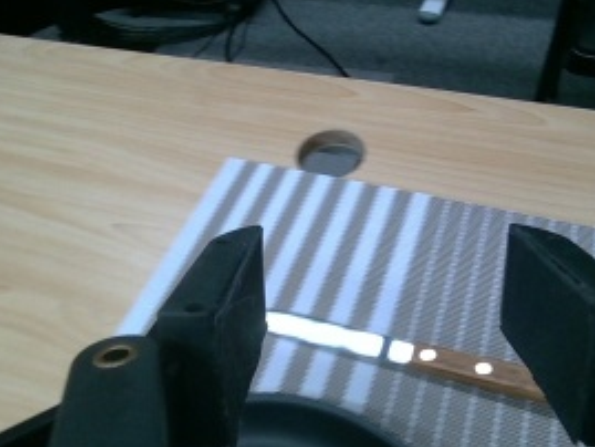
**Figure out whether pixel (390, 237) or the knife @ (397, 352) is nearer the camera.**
It looks like the knife @ (397, 352) is nearer.

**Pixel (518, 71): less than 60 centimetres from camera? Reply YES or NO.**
NO

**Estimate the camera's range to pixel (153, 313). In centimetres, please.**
About 29.2 centimetres.

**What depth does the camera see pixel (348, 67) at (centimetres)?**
Around 145.5 centimetres.

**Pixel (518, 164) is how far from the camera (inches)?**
Looks like 12.2 inches.

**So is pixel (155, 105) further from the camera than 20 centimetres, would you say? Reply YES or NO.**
YES

